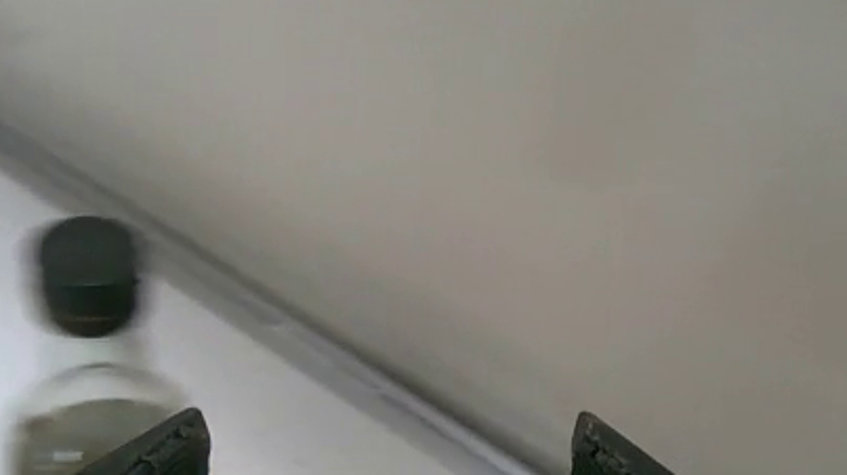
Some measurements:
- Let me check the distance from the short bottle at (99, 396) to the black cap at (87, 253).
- 5.9cm
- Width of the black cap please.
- 2.5cm
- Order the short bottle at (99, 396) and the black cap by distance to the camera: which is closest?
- The black cap
